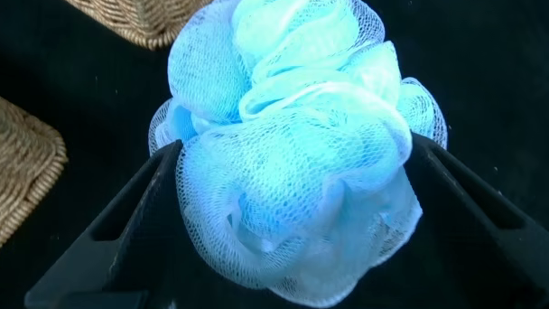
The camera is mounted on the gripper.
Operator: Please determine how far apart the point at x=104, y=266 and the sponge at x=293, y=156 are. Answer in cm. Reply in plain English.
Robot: Straight line: 5 cm.
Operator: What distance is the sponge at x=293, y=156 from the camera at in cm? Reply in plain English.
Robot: Somewhere near 9 cm.
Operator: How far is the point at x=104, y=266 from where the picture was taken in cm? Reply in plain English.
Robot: 6 cm or so.
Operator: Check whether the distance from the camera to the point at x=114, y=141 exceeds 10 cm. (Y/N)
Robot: Y
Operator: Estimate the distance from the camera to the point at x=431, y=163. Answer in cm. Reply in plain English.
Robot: Somewhere near 9 cm.
